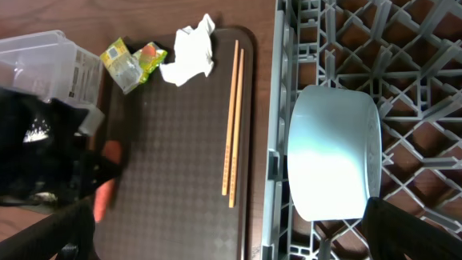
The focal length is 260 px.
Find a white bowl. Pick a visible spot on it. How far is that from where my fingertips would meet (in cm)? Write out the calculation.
Where the fingertips would meet: pixel (230, 221), depth ≈ 9.5 cm
White bowl: pixel (334, 146), depth ≈ 17.4 cm
Forward = object depth − fingertip depth = 17.4 − 9.5 = 7.9 cm
Right of the fingertips ≈ 6.9 cm
Down from the fingertips ≈ -2.1 cm
Straight-line distance = √(forward² + right² + down²) = √(7.9² + 6.9² + (-2.1)²) = 10.7 cm
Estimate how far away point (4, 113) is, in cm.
26.5
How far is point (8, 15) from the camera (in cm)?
68.7
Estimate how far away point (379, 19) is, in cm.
28.6
